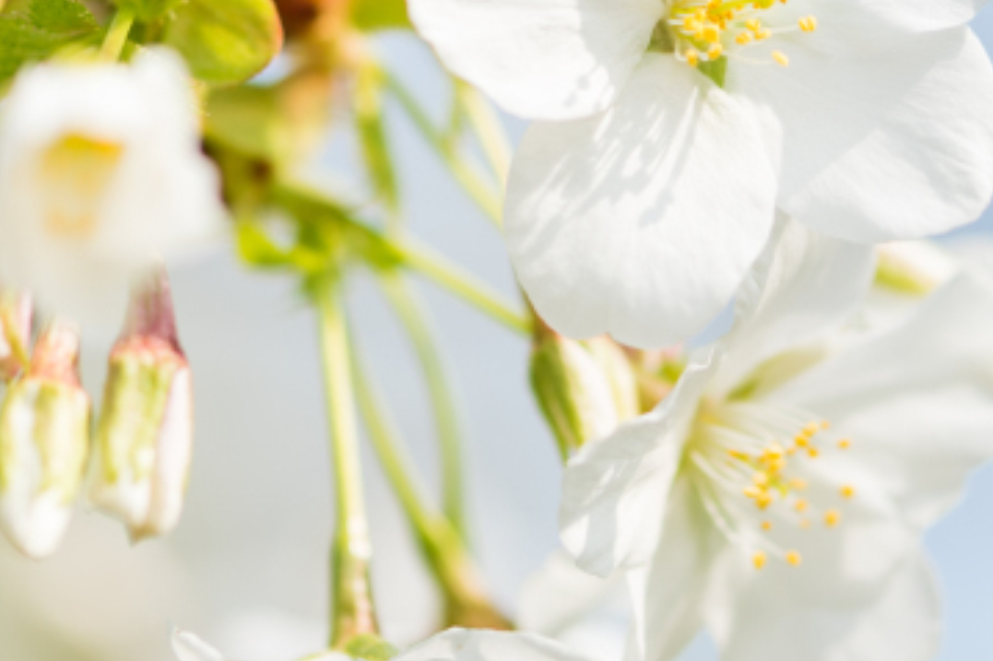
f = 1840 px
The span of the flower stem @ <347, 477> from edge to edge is 0.2 cm.
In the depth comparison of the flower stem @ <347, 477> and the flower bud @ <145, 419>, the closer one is the flower bud.
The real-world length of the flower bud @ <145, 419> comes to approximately 1.4 cm.
